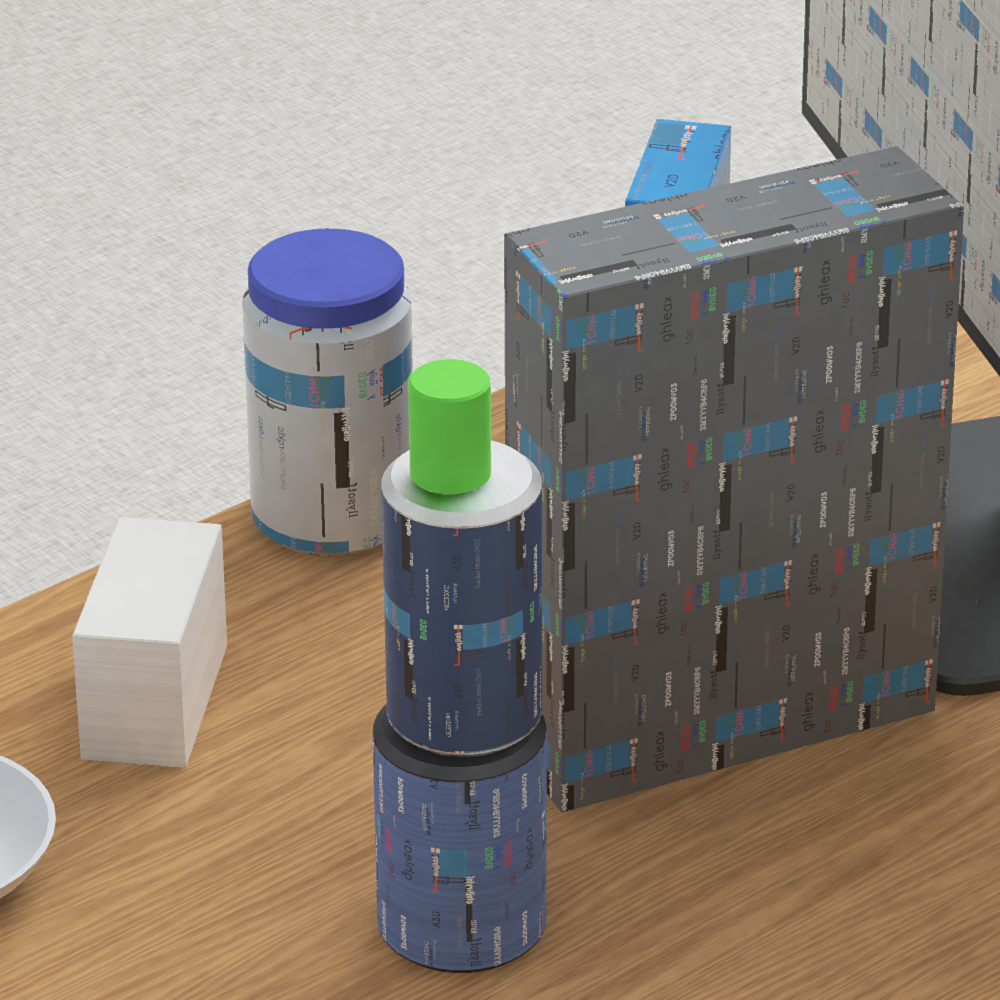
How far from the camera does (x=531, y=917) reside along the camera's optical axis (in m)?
1.92

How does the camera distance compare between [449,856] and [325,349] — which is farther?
[325,349]

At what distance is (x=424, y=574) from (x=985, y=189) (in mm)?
451

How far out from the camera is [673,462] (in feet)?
6.36

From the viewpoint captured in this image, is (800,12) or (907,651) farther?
(800,12)

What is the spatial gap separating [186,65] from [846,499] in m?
2.18

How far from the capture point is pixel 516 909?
190.6cm

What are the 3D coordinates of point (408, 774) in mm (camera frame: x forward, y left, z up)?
(1864, 38, -115)

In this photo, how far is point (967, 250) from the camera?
2.17 meters

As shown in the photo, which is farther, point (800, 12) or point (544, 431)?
point (800, 12)

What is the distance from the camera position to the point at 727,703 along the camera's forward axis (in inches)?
79.64

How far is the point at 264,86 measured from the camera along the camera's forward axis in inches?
159.47

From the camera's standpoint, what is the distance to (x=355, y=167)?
154.30 inches

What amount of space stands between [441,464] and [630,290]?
0.443 feet

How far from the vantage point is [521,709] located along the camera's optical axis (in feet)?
6.10

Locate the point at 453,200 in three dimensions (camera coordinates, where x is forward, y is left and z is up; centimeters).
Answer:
(386.7, 4.0, 26.1)

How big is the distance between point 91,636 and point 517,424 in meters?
0.22

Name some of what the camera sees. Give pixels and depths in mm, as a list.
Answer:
- jar (325, 386): 2134 mm
- box (150, 642): 2009 mm
